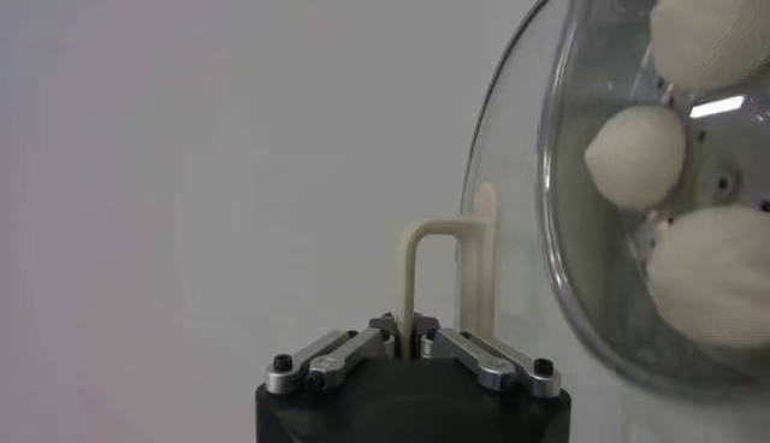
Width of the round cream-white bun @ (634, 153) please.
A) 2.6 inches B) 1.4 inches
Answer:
A) 2.6 inches
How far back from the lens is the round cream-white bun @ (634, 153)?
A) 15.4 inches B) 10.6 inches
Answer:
B) 10.6 inches
